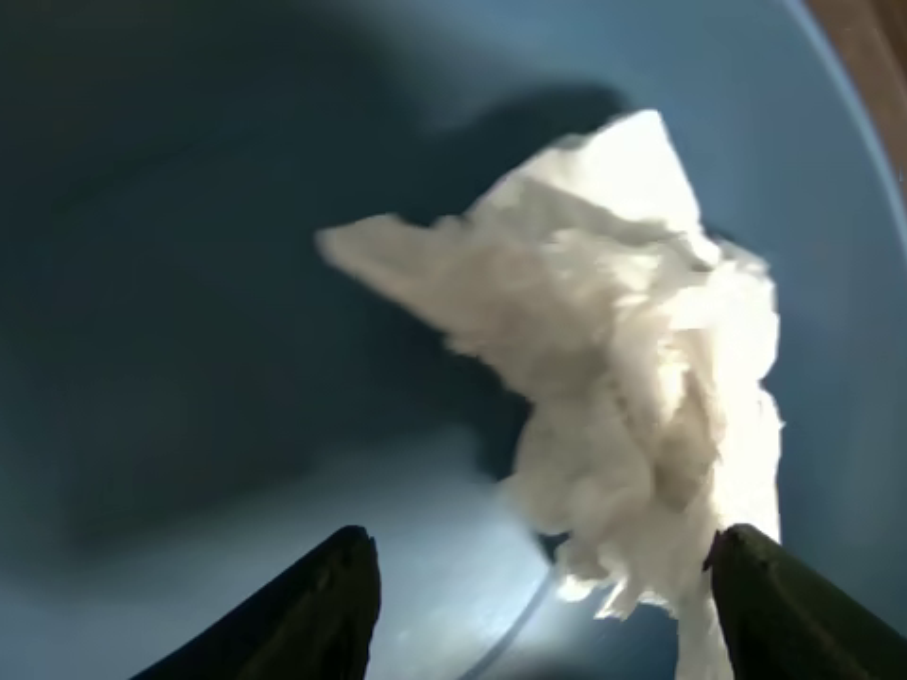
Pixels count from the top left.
What lateral correction lines the TCP up with the crumpled white tissue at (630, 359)?

1.5 centimeters right

distance camera the crumpled white tissue

9.7 centimeters

